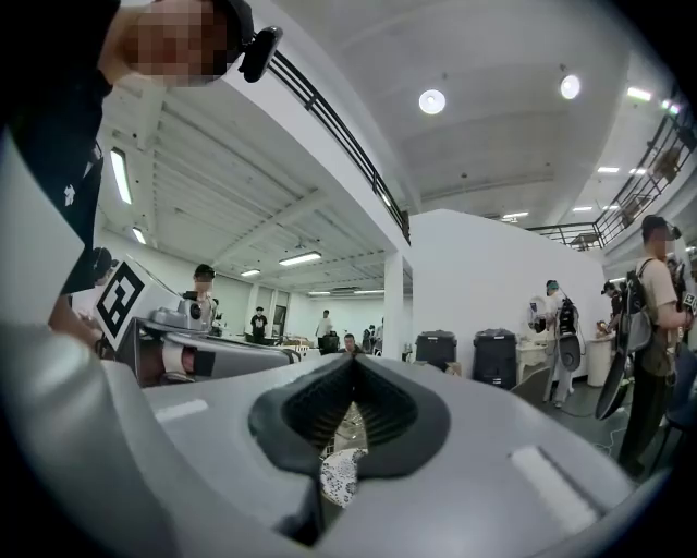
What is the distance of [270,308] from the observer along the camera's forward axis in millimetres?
5484

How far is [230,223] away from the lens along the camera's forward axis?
2.35 m

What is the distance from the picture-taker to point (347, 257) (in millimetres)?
3646

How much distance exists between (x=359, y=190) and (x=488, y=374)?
108.29 inches

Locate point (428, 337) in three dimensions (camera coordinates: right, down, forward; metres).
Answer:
(1.053, 0.906, 2.110)

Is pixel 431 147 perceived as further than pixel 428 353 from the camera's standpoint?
Yes

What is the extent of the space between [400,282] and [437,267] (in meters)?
1.04

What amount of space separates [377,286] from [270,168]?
14.362 feet

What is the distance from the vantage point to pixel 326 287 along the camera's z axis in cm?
572.2

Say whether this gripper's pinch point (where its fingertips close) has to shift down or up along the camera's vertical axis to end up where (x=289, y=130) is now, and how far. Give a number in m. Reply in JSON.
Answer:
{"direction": "up", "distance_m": 1.110}

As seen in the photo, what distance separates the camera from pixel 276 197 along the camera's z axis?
183.6 centimetres

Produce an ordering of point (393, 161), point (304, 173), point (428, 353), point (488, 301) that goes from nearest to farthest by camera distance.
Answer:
point (304, 173) → point (428, 353) → point (488, 301) → point (393, 161)

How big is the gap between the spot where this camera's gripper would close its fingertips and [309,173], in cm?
158.4

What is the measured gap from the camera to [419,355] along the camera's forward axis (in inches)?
83.07

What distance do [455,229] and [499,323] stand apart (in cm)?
196.6

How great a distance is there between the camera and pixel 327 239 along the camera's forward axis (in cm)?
286.4

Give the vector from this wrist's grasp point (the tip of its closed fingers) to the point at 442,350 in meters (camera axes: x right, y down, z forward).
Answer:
(1.216, 1.000, 1.845)

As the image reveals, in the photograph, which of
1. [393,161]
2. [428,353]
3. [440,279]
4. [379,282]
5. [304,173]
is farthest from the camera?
[379,282]

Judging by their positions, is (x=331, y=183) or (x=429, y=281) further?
(x=429, y=281)

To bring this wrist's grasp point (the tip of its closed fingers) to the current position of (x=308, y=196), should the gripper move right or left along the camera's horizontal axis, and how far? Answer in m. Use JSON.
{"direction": "left", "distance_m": 0.523}

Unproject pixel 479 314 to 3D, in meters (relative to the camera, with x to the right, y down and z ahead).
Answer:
(2.142, 0.702, 2.343)

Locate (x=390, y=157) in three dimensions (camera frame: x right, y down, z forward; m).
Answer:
(0.915, -2.921, 3.567)

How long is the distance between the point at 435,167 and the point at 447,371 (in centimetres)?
575.5

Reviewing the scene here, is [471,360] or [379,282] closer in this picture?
[471,360]

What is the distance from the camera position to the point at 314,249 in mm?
3318

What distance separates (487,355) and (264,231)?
3580mm

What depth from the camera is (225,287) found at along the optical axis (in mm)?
4604
